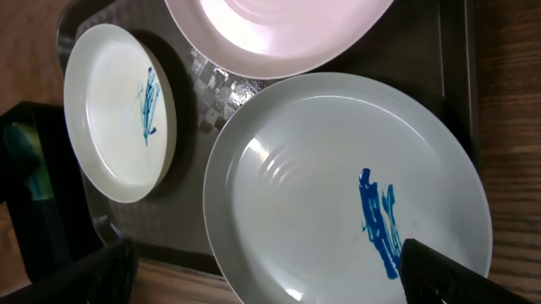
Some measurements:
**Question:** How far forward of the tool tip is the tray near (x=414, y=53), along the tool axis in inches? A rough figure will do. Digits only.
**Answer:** 4

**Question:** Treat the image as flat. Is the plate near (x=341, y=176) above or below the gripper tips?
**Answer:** above

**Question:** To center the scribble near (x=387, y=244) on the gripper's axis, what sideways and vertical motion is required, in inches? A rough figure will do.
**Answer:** right: 3 / down: 2

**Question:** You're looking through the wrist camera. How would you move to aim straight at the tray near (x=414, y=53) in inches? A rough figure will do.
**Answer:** right: 3 / up: 2

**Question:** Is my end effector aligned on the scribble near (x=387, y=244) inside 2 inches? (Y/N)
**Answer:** N

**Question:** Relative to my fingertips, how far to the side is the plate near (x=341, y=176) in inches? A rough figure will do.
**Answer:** right: 2

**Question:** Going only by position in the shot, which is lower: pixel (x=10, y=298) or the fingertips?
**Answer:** pixel (x=10, y=298)

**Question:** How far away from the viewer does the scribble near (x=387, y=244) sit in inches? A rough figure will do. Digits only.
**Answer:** 7

